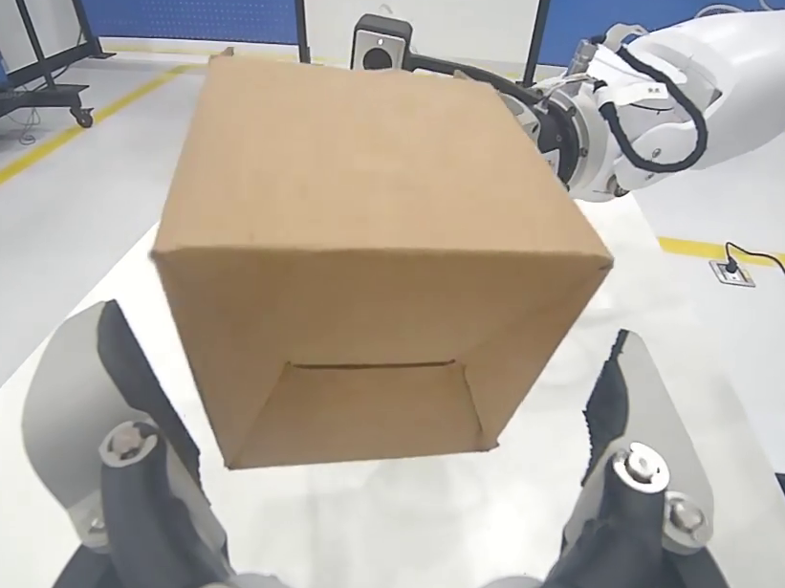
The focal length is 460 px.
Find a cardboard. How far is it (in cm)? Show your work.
Pixel: (374, 263)
Endpoints: (153, 255), (592, 294)
Size in pixels = sqrt((592 - 153)**2 + (294 - 255)**2) = 441 px
Real size ~ 8.1 cm
Depth = focal length * real size / size in pixels = 460 * 8.1 / 441 = 8.4 cm
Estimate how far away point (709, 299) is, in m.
1.431
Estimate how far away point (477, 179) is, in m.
0.095
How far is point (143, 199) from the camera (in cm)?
173.6
